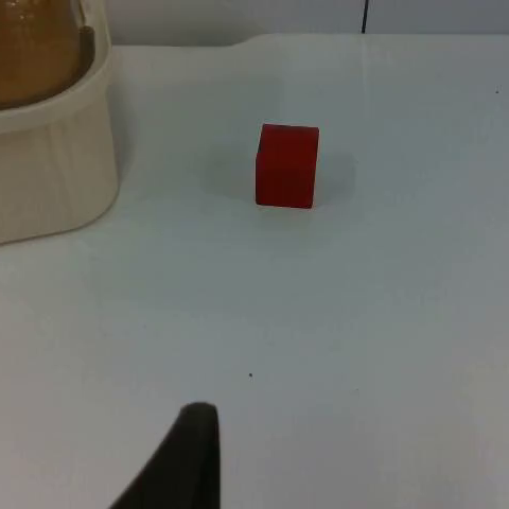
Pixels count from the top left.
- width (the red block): 47 mm.
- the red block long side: 66 mm.
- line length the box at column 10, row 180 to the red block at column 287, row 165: 208 mm.
